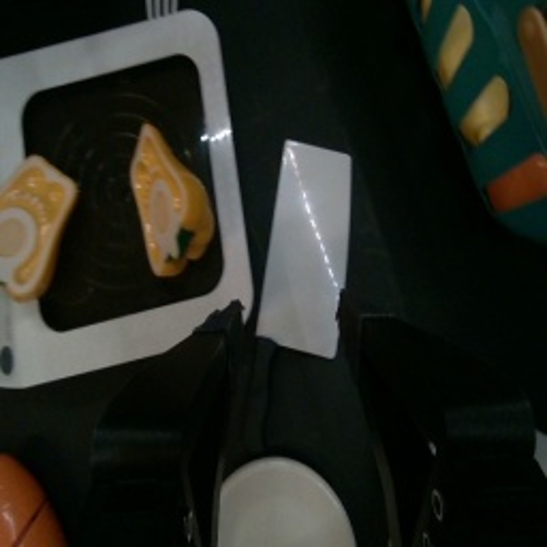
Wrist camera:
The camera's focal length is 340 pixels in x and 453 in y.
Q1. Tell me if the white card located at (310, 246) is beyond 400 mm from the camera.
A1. No.

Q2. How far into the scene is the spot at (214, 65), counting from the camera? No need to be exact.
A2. 211 mm.

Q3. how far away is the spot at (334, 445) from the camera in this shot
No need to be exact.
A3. 201 mm.

